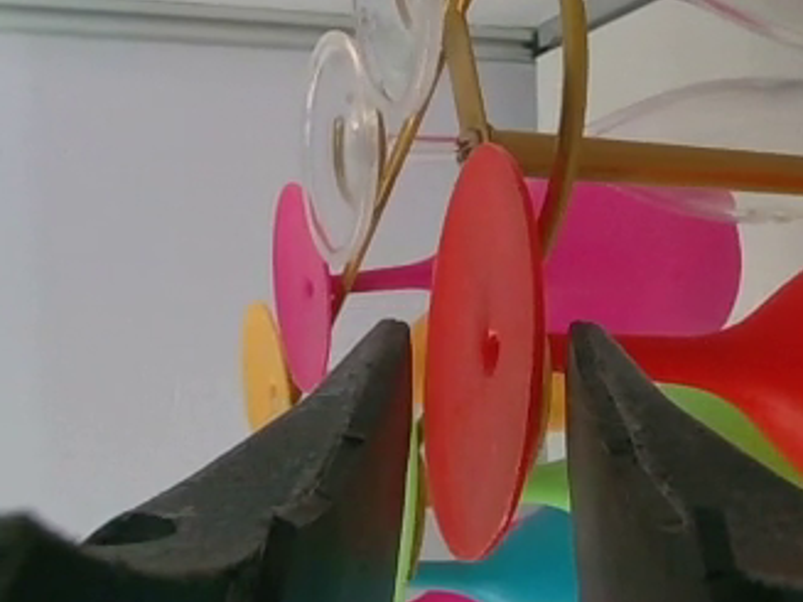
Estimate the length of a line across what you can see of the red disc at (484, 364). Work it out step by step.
Physical span ≈ 7.2 cm
Edge pixels: (484, 146), (484, 554)
Apparent span = 554 − 146 = 408 px
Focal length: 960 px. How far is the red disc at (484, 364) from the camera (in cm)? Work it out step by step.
Depth = focal length × physical span ÷ apparent span = 960 × 7.2 ÷ 408 = 16.9 cm
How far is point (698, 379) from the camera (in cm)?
18.7
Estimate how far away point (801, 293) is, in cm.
19.5
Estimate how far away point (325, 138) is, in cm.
30.7
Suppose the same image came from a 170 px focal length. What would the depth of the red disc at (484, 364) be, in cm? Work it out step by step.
Depth = focal length × physical span ÷ apparent span = 170 × 7.2 ÷ 408 = 3.0 cm
